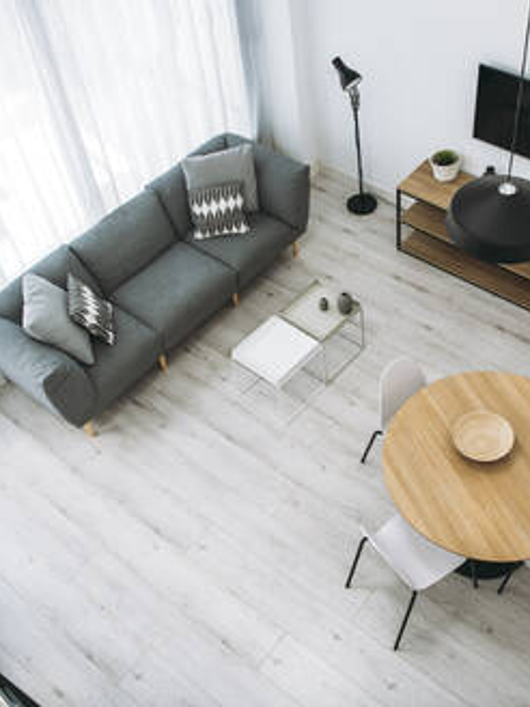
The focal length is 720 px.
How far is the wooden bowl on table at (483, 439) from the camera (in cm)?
358.6
